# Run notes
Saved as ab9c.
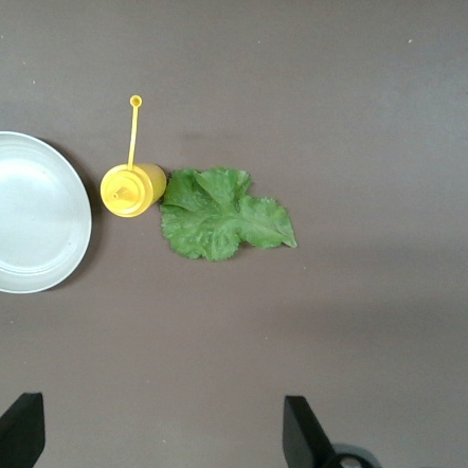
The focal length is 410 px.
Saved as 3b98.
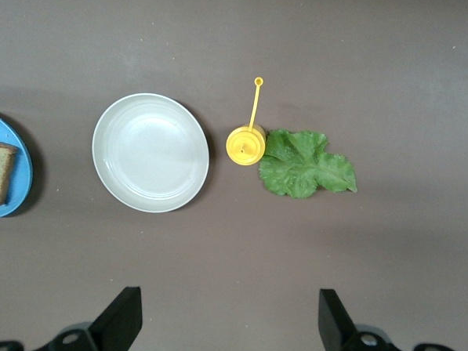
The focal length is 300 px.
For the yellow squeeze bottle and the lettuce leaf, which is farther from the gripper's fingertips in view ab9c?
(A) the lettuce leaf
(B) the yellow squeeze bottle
(A)
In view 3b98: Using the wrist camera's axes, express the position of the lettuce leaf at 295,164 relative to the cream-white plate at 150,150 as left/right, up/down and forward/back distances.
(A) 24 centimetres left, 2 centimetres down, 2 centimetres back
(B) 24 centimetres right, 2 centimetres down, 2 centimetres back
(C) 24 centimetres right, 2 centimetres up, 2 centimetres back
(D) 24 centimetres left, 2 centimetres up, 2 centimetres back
(B)
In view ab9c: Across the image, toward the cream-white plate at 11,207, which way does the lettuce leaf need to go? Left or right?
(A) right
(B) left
(B)
